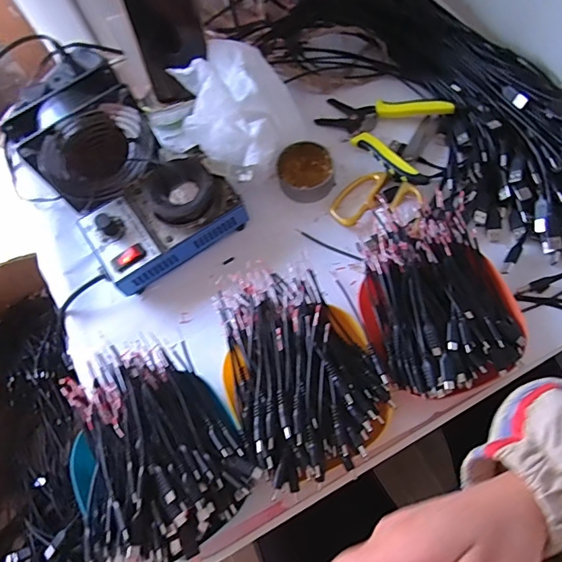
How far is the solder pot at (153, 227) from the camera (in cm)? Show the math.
Opposite edges: (99, 262), (228, 182)
Actual span ≈ 15.7 cm
Apparent span = √((228 − 99)² + (262 − 182)²) = 152 px
Focal length ≈ 460 px
Depth = focal length × actual span / apparent span = 460 × 15.7 / 152 = 47.5 cm
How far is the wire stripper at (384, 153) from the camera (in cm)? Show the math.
Opposite edges: (331, 106), (456, 106)
Actual span ≈ 14.1 cm
Apparent span = 456 − 331 = 125 px
Depth = focal length × actual span / apparent span = 460 × 14.1 / 125 = 51.9 cm
